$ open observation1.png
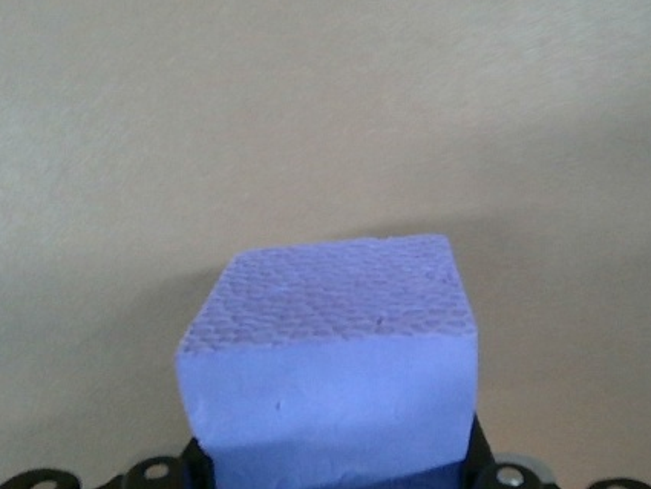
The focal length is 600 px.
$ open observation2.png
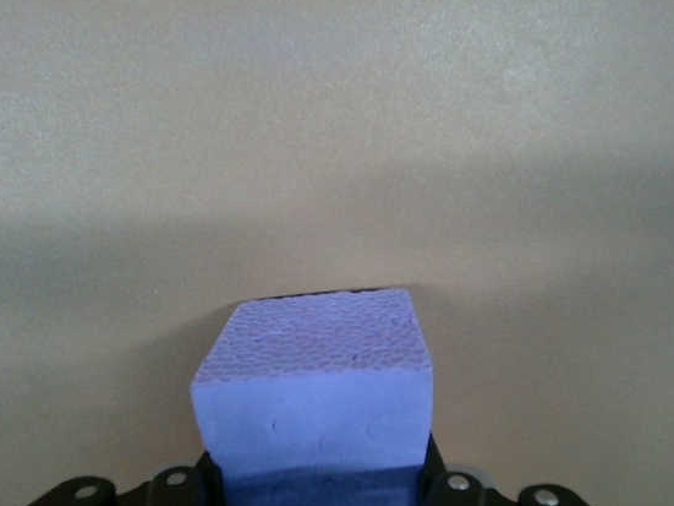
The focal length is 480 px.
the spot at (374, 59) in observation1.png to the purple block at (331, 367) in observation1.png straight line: 5.1 inches
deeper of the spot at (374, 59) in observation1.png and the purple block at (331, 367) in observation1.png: the spot at (374, 59) in observation1.png
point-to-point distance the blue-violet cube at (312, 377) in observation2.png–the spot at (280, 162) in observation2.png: 3.1 inches
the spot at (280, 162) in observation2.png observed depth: 6.4 inches
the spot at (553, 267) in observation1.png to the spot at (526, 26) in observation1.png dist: 3.6 inches
